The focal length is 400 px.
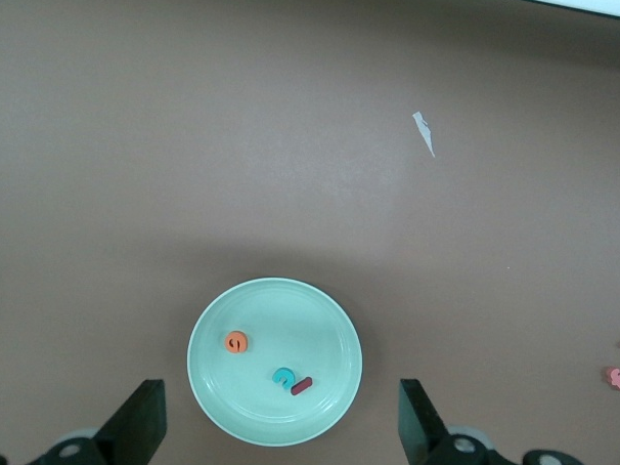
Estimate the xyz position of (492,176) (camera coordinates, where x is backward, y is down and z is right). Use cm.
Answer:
(-45.9, -6.5, 21.2)

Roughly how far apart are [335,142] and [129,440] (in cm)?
38.4

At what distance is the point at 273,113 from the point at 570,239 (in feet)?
1.236

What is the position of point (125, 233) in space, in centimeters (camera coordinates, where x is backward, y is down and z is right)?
(-45.8, 0.1, -21.5)

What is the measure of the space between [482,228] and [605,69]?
0.226m

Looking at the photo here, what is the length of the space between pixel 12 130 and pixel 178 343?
309 millimetres

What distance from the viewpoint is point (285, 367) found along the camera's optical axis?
46.5 cm

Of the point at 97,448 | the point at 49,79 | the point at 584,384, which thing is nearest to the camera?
the point at 97,448

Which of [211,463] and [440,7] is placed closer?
[440,7]

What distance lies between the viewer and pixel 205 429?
47.6cm

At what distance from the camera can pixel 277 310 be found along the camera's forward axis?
18.08 inches

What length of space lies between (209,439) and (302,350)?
0.162 metres

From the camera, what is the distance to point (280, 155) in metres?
0.455

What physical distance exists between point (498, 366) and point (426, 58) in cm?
37.1

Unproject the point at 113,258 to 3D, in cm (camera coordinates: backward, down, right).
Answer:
(-46.0, 3.1, -23.1)

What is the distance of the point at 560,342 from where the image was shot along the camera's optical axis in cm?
47.3

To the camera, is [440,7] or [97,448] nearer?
[97,448]

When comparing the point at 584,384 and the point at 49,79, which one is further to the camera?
the point at 584,384

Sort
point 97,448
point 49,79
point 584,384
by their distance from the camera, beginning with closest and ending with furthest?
point 97,448 → point 49,79 → point 584,384

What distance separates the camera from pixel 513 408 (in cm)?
47.8

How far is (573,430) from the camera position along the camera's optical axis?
1.577 ft

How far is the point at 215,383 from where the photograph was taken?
459mm

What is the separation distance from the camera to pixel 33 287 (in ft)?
1.512
